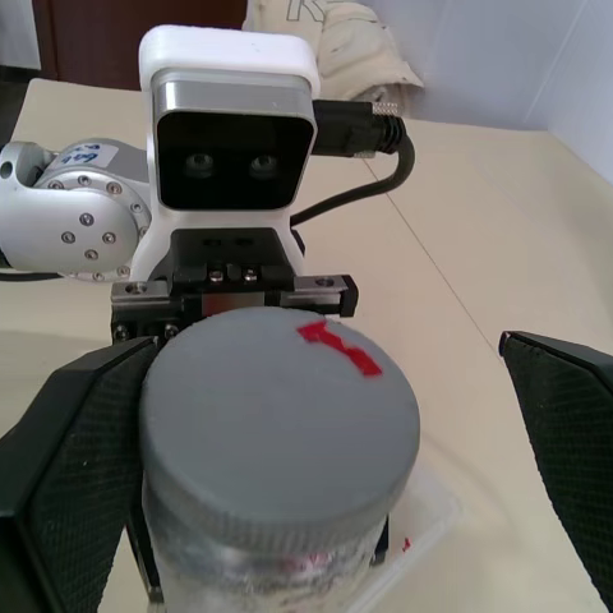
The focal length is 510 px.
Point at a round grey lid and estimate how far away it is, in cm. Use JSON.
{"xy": [281, 446], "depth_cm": 7.8}
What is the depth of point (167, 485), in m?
0.074
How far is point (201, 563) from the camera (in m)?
0.078
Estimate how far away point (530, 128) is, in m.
0.933
